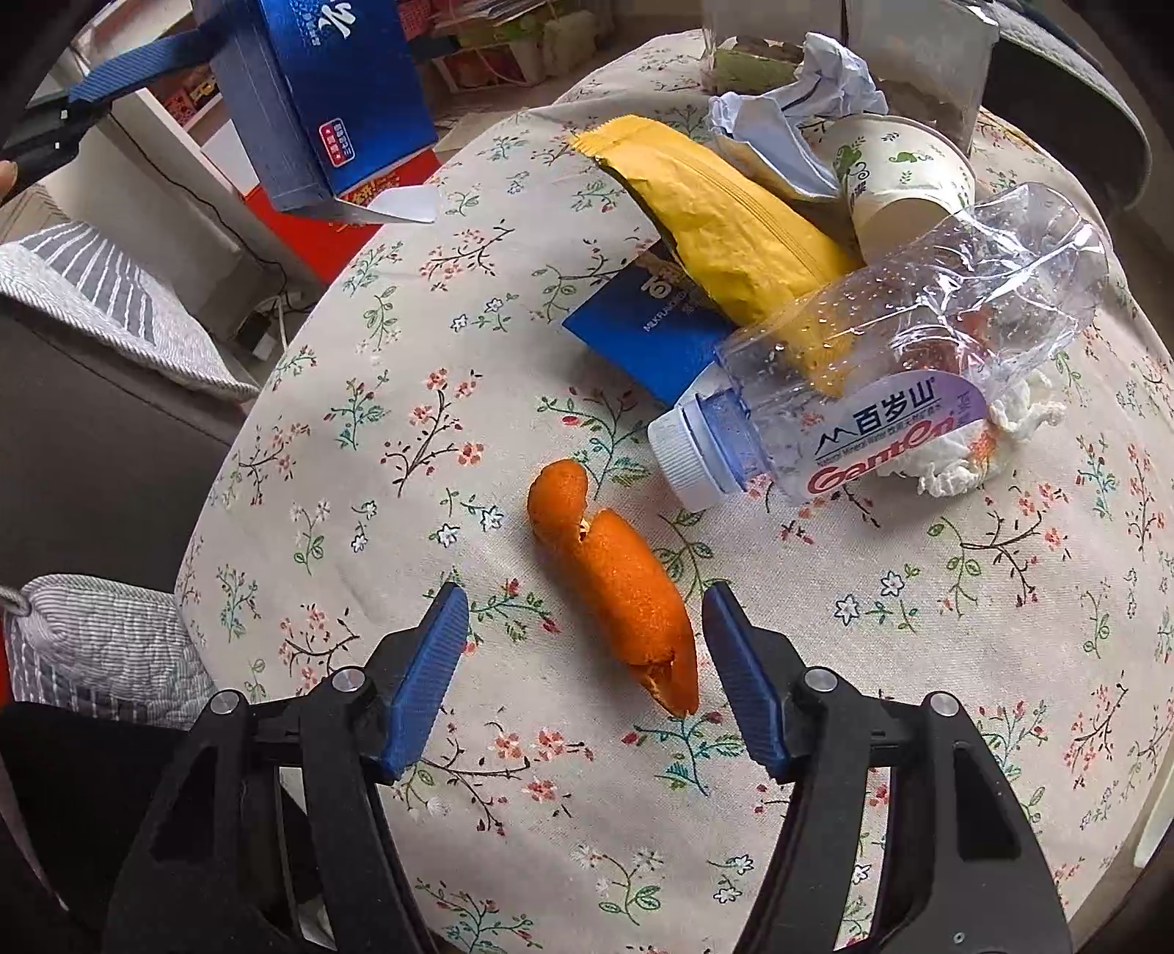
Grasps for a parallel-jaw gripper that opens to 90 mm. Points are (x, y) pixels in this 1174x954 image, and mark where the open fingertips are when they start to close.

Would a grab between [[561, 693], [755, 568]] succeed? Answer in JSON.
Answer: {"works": true}

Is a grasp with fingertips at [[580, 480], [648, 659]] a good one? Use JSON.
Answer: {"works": false, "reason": "too_narrow"}

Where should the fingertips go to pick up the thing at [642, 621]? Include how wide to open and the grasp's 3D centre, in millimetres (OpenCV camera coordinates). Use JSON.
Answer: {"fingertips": [[564, 629], [686, 538]], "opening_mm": 48, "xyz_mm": [12, 33, 140]}

